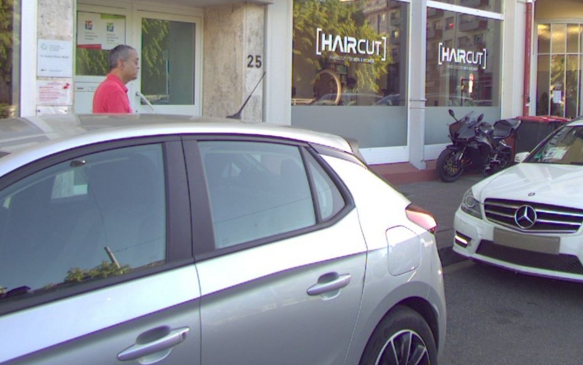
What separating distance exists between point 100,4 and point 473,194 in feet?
15.2

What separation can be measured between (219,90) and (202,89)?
1.09 ft

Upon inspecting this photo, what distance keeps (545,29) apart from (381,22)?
10999mm

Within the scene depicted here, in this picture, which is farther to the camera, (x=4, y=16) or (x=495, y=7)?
(x=495, y=7)

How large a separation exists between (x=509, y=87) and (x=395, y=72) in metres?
3.13

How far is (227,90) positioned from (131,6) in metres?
1.55

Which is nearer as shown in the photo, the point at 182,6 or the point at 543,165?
the point at 543,165

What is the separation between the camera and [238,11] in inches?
299

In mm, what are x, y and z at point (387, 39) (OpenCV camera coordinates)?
(1498, -2157, 9618)

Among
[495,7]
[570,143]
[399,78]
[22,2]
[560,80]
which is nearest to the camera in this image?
[22,2]

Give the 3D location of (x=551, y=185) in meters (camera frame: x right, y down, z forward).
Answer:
(2.17, 0.02, 5.30)

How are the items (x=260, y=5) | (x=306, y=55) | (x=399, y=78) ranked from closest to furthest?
1. (x=260, y=5)
2. (x=399, y=78)
3. (x=306, y=55)

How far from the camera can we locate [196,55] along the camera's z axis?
8.02 metres

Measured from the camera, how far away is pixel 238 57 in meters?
7.65

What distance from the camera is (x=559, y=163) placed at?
600 cm

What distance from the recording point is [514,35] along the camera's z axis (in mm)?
11911

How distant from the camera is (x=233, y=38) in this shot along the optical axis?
7719 mm

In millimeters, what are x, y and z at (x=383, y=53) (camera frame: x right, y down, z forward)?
(1427, -1915, 9546)

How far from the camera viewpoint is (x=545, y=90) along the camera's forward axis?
17558mm

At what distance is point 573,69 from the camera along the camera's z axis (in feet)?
55.4

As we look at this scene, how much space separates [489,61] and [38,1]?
29.3 feet

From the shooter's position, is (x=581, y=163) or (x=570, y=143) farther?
(x=570, y=143)

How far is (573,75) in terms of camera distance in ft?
55.6
